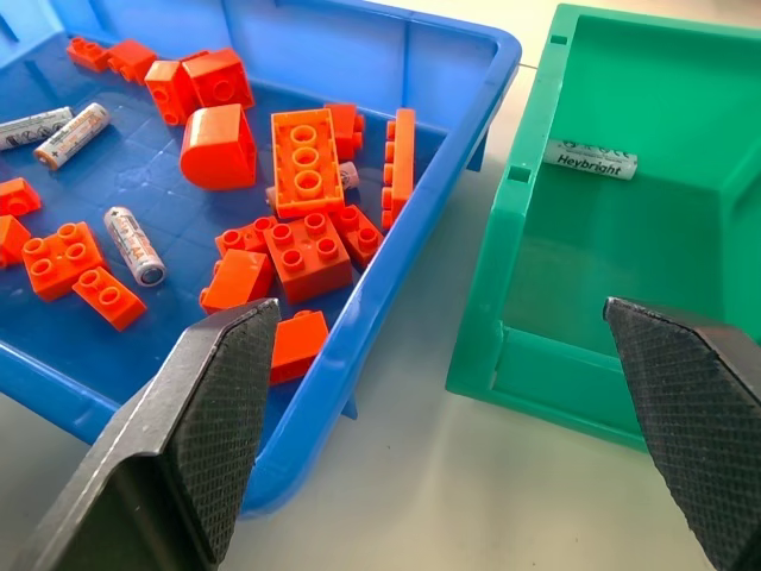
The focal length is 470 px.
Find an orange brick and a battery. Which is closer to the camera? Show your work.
Orange brick: pixel (96, 286), depth ≈ 21.0 cm
Battery: pixel (90, 121), depth ≈ 28.5 cm
Depths: 21.0 < 28.5
Closer: orange brick
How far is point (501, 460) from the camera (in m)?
0.181
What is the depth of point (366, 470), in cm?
18.0
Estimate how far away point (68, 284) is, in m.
0.218
